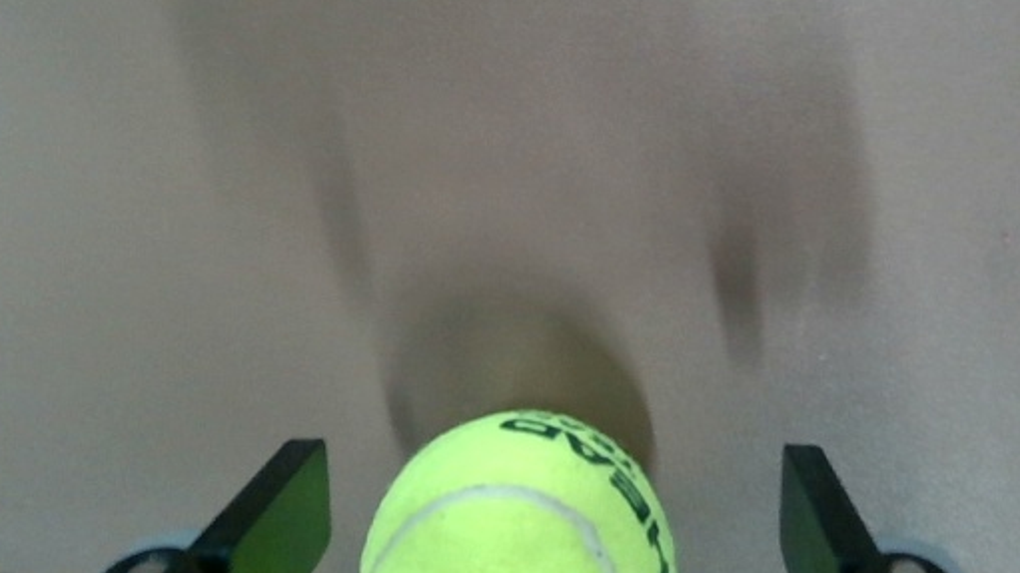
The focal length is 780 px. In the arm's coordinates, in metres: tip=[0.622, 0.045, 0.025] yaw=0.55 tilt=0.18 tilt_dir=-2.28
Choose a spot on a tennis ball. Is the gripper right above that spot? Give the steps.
Tennis ball: at (519, 540)
Where the gripper would land: (562, 462)
Error right in the image ≈ -0.001 m
Error up in the image ≈ 0.002 m
Image right, in the arm's axes = (cos(yaw), sin(yaw)) = (cos(0.55), sin(0.55)) = (0.853, 0.523)
Image up, in the arm's axes = (-sin(yaw), cos(yaw)) = (-0.523, 0.853)
Move = error right × image right + error up × image up = -0.001 × (0.853, 0.523) + 0.002 × (-0.523, 0.853) = (-0.002, 0.001) m
Goal = tip + move = (0.622, 0.045) + (-0.002, 0.001) = (0.620, 0.046) m
Distance to move = √((-0.002)² + 0.001²) = 0.002 m
Lined up (within 0.02 m)? 0.002 < 0.02, so yes
